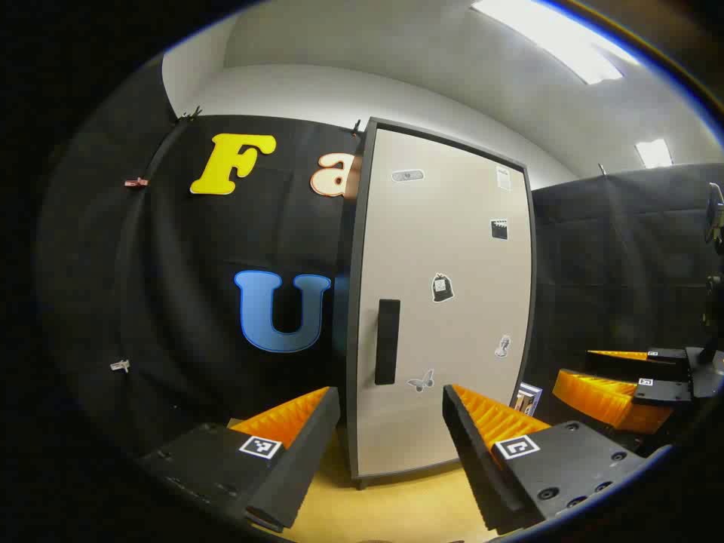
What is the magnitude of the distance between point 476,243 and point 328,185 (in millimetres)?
658

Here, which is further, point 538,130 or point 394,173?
point 538,130

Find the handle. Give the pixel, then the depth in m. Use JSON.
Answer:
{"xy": [387, 342], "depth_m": 0.344}

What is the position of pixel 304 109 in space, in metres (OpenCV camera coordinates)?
(-0.316, -0.902, 0.918)

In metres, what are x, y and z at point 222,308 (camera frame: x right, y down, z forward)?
(-0.460, 0.132, 0.691)

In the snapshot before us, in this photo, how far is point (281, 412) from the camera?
0.106 m

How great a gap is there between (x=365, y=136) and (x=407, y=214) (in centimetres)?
19.3

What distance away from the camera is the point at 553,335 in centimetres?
103.0

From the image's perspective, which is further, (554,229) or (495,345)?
(554,229)

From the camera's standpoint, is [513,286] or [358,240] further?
[513,286]

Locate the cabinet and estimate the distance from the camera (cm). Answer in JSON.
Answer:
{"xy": [437, 302], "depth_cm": 38.4}

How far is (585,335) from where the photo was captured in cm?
85.2

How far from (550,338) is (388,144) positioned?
1428mm

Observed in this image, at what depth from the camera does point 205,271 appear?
2.241ft

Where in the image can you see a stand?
(720, 286)

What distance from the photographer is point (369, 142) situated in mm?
378

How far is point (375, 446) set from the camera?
1.152 feet

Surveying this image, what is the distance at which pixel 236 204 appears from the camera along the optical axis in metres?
0.738

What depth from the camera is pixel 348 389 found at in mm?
343

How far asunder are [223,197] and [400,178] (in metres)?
0.666
